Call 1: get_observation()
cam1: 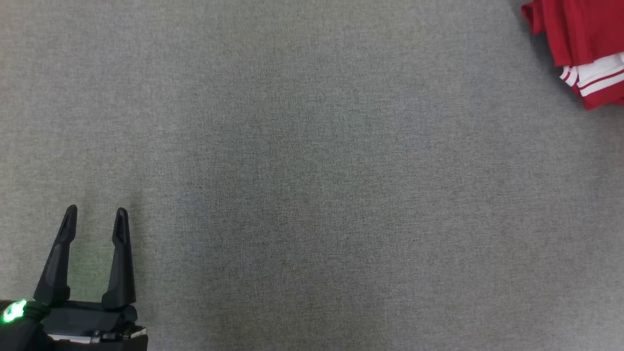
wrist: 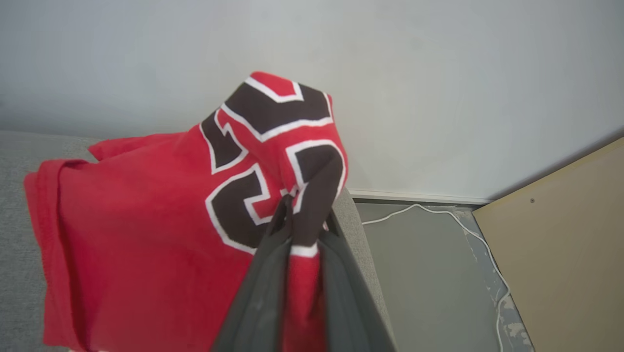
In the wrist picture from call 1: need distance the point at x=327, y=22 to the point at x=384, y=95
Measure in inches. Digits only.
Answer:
6.6
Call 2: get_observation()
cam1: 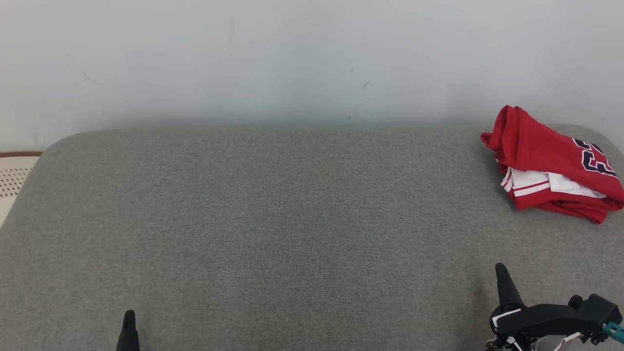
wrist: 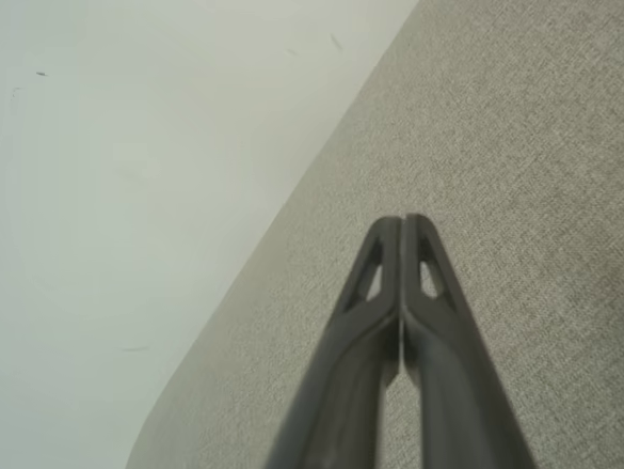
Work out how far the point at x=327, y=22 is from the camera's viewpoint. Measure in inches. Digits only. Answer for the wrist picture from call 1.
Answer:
11.9
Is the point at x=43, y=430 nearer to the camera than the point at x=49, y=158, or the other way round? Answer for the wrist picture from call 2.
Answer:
point at x=49, y=158
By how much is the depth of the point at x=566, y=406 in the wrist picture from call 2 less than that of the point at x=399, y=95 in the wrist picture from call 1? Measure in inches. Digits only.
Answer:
10.6
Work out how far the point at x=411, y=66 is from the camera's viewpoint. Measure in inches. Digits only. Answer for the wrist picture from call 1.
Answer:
14.6
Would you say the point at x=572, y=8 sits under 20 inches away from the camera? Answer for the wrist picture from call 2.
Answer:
yes
